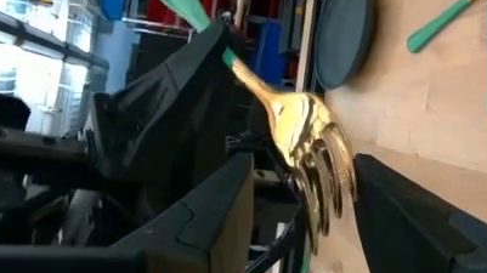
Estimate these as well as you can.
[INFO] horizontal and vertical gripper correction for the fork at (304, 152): 0.0 inches to the right, 0.1 inches up
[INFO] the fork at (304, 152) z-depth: 4.4 inches
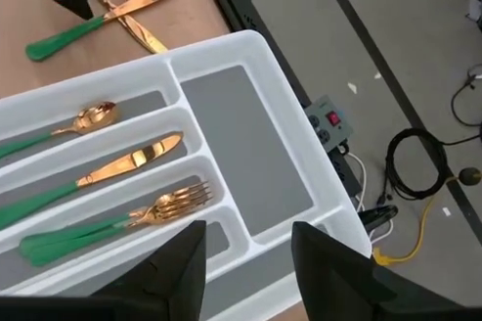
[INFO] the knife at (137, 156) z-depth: 14.3 inches
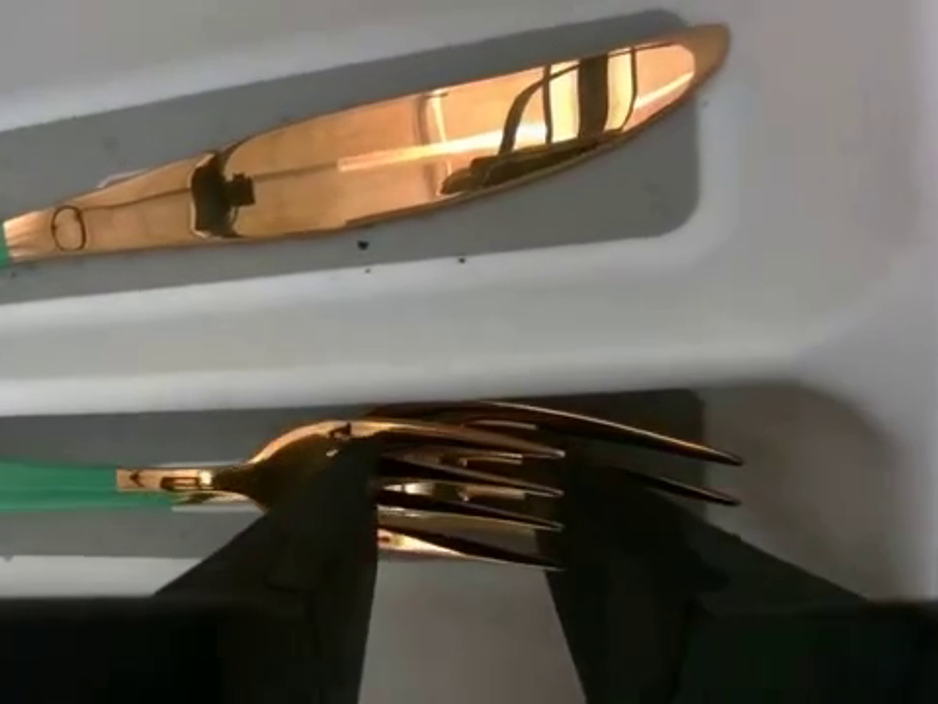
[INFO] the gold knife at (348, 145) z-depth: 3.8 inches
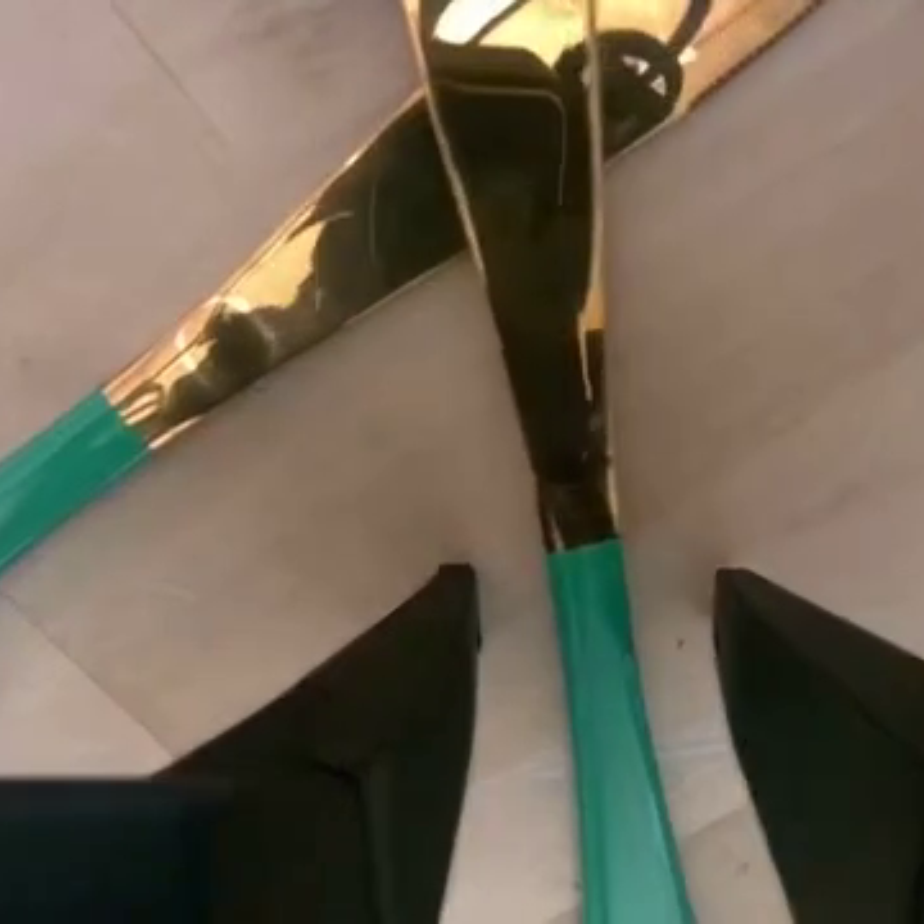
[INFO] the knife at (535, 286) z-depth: 3.9 inches
